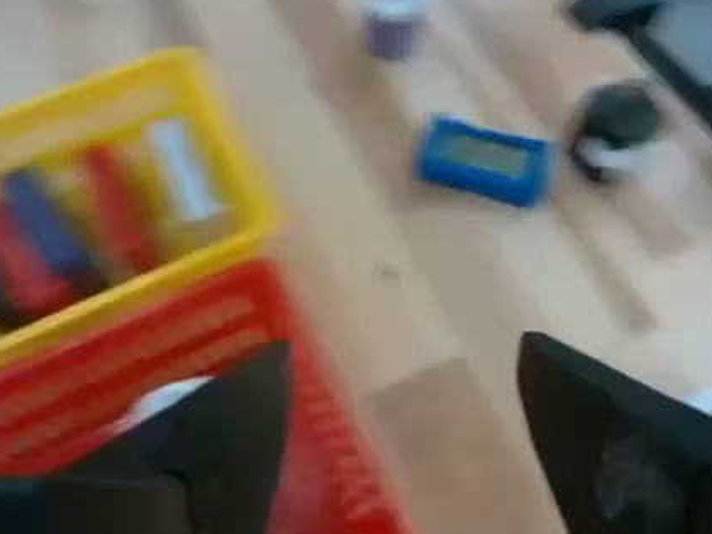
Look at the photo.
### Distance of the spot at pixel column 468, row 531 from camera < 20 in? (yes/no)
Yes

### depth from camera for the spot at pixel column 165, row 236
About 10.6 in

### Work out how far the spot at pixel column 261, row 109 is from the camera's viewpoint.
About 12.2 in

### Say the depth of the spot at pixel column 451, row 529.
About 8.3 in

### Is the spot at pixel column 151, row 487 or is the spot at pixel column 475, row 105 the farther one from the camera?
The spot at pixel column 475, row 105

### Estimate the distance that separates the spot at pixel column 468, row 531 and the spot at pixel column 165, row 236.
About 7.4 in

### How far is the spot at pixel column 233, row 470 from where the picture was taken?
About 2.8 in

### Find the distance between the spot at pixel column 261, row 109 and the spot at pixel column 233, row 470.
About 10.6 in

